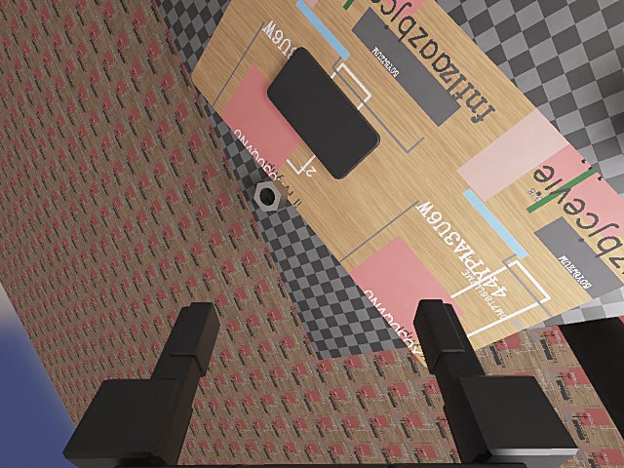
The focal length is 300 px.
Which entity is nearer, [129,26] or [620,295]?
[620,295]

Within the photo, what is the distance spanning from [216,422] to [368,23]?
2605 millimetres

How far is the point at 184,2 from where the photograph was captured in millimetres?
399

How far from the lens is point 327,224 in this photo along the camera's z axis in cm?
38.7

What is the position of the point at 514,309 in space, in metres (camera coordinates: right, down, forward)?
(0.217, 0.081, 0.317)

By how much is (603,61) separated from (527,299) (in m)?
0.222

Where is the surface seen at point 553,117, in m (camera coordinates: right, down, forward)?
(0.218, -0.105, 0.267)

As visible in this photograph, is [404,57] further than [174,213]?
No

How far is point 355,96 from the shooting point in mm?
333

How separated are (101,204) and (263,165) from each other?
226.8cm

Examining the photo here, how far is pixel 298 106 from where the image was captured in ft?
1.167

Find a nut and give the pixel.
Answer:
[265,199]

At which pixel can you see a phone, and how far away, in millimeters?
(322,114), 346 millimeters

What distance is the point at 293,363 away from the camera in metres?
1.724

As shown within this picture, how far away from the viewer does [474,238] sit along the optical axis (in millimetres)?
317

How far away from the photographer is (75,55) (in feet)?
6.143

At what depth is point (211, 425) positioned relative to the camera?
2242 mm

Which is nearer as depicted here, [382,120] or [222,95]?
[382,120]

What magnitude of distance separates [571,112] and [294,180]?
286mm
